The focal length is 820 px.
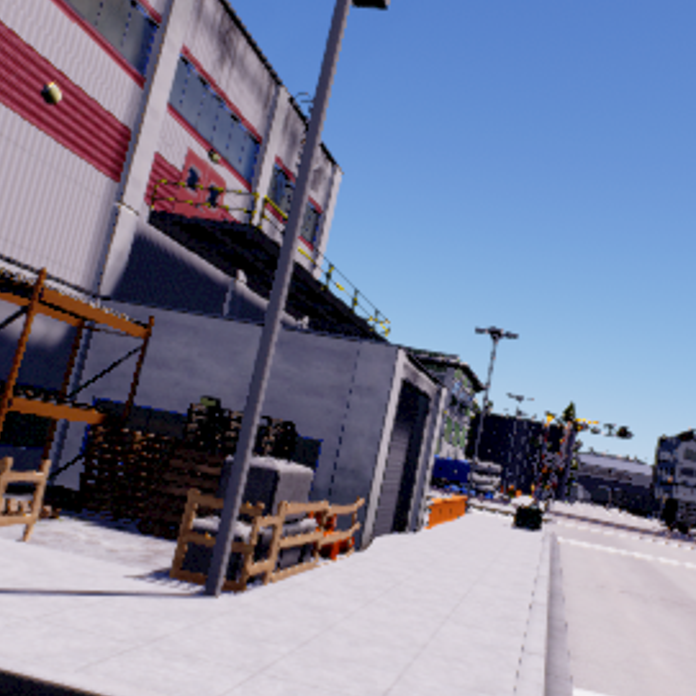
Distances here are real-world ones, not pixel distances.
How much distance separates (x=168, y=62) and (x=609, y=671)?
19.0 metres

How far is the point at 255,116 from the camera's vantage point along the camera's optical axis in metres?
29.5

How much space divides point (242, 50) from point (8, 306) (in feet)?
42.8

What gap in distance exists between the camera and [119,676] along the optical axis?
7.60 meters

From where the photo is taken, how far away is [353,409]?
19734mm

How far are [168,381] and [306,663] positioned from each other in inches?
517

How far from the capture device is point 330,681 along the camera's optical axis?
8456 millimetres

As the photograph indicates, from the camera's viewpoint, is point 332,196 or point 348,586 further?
point 332,196

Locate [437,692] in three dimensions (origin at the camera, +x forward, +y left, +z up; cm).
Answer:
(870, -100, -363)

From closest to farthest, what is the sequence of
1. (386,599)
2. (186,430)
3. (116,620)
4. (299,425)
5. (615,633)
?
(116,620) → (386,599) → (615,633) → (186,430) → (299,425)

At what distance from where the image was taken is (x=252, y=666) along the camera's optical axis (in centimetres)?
858

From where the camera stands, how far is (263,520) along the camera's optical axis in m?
12.5

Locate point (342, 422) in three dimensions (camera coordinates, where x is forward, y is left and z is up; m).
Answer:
(19.96, 0.00, -1.78)

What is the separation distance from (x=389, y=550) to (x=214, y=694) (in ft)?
44.3

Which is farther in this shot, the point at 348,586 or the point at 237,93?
the point at 237,93

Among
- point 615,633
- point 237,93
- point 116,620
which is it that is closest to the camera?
point 116,620

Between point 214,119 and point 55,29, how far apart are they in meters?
8.33

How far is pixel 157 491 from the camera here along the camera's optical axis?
1782 cm

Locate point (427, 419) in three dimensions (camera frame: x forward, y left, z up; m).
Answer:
(26.73, -2.74, -2.33)

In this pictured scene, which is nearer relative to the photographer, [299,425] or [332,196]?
[299,425]

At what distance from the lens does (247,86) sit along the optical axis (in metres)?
28.5

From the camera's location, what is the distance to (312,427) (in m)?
20.1

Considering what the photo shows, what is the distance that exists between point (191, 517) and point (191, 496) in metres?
0.30
